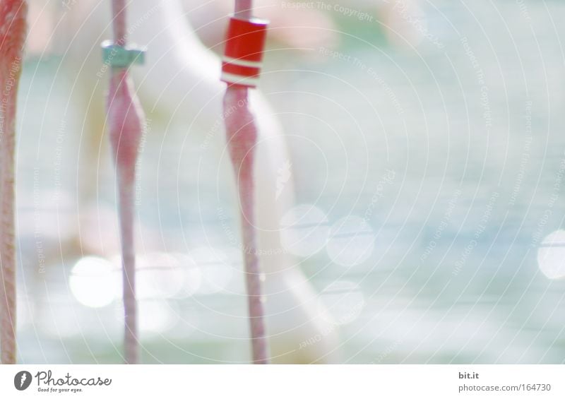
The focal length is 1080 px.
[request] What's the physical length of the small metal clip seen at [122, 54]? (Unit: cm) No need to be exact. Answer in JSON.
[reply] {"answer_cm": 2}
